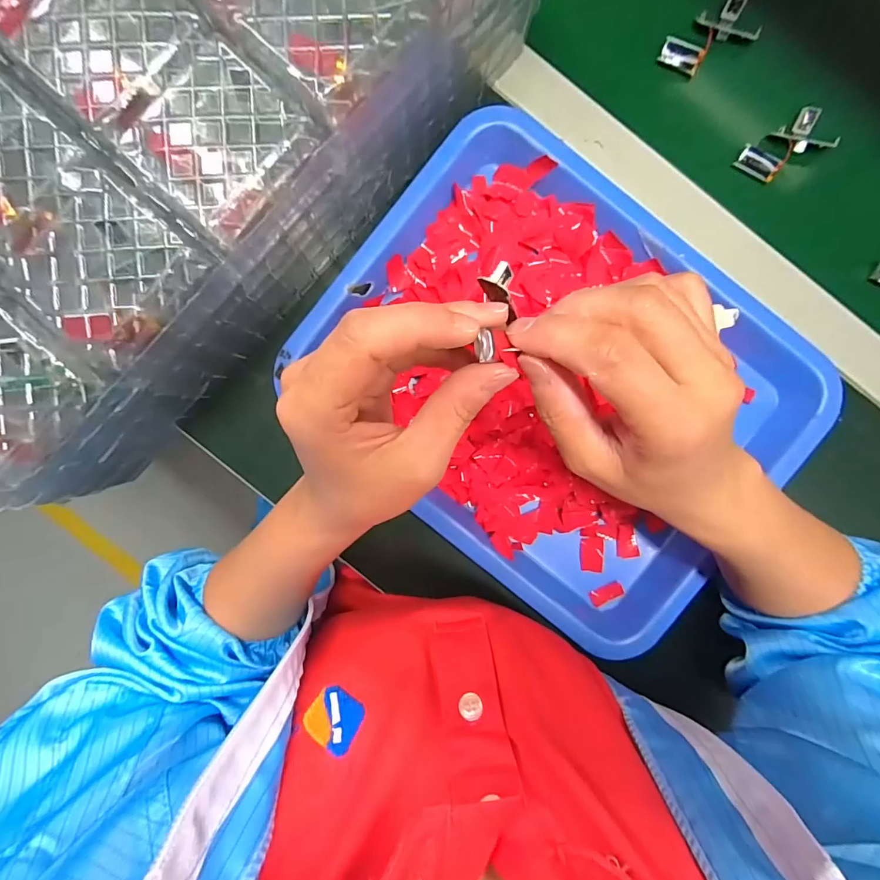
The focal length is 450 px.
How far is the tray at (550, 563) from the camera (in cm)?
32.2
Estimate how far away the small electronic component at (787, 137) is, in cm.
33.9
